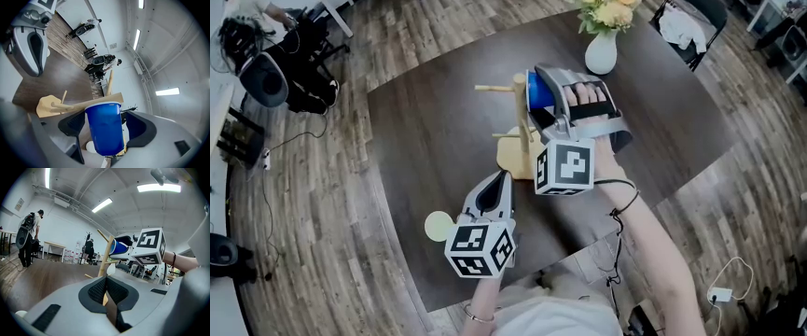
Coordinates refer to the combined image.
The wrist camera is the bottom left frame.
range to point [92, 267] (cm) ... 67
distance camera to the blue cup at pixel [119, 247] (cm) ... 21
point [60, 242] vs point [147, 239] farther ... point [60, 242]
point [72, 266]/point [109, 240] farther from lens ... point [72, 266]
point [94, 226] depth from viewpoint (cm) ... 349
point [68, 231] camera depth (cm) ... 238
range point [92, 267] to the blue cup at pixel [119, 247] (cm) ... 57
